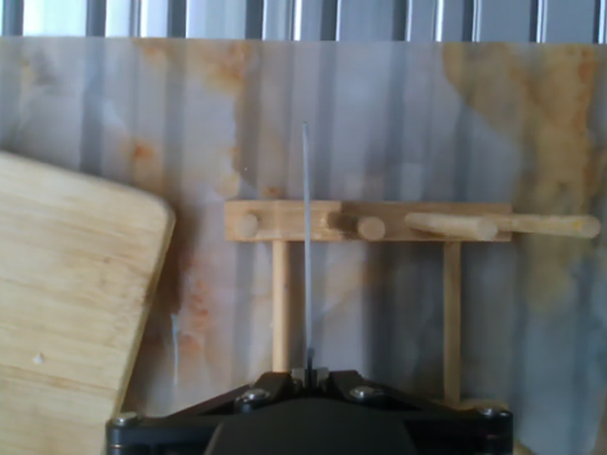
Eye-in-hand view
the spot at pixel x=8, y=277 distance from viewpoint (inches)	10.9
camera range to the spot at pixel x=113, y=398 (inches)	11.3
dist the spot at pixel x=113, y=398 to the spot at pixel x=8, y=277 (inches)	3.0
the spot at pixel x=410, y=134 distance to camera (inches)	12.4
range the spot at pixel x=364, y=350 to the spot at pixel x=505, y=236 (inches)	3.9
